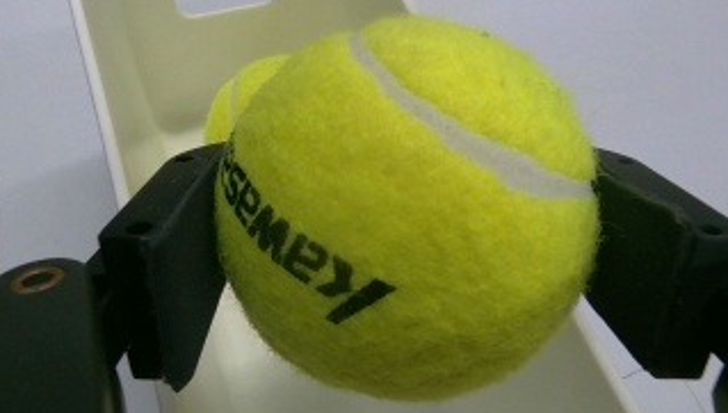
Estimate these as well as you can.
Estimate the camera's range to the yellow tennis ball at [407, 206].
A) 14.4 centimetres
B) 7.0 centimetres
B
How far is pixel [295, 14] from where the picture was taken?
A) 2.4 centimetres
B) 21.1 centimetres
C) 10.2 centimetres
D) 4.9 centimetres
B
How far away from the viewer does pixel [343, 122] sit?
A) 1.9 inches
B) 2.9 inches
B
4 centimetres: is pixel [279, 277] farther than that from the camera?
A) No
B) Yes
B
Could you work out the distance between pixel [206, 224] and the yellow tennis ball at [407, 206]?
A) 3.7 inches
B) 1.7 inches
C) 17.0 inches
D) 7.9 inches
B
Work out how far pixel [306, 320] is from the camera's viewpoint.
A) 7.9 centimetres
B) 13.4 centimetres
A
